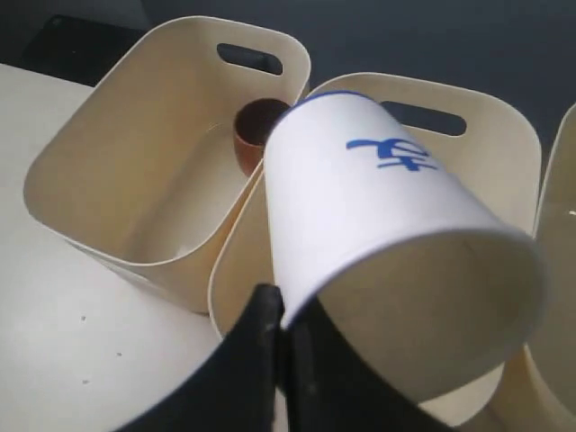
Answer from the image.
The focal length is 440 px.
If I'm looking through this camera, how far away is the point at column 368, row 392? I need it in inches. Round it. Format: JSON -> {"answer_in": 3}
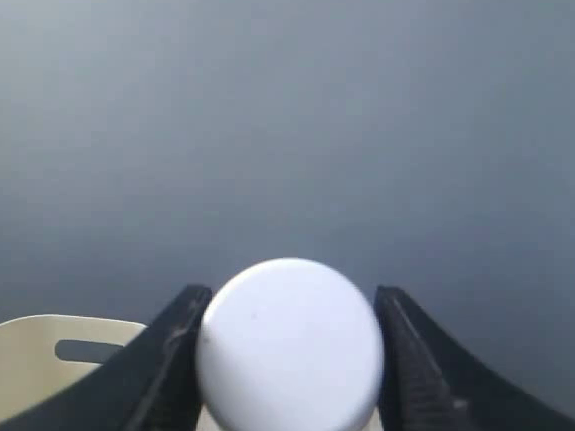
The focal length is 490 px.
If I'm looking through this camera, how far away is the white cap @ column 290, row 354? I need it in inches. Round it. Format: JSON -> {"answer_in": 3}
